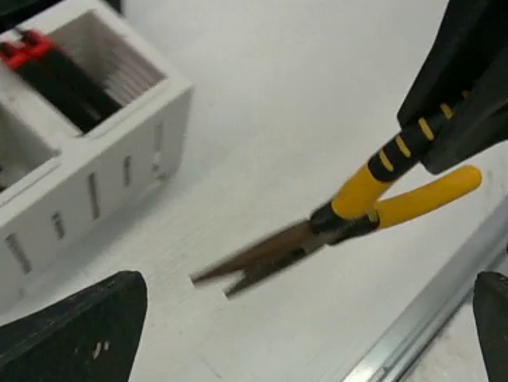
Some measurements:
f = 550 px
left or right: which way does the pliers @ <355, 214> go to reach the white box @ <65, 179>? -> Left
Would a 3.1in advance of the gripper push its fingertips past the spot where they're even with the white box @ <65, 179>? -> No
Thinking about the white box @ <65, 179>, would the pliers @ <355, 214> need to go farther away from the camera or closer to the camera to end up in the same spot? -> Farther
